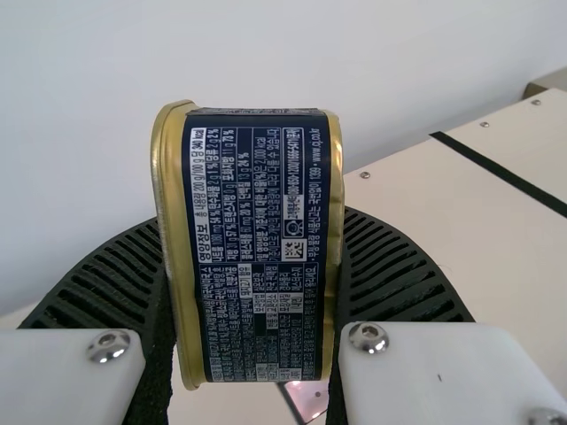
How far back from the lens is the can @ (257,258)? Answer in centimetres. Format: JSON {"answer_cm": 9.5}
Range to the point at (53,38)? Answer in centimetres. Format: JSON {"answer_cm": 29.5}
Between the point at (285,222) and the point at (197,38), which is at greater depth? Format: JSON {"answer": "point at (197,38)"}
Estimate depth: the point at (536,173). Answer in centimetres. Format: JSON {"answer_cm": 49.5}
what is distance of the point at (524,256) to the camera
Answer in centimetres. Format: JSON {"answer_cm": 39.6}
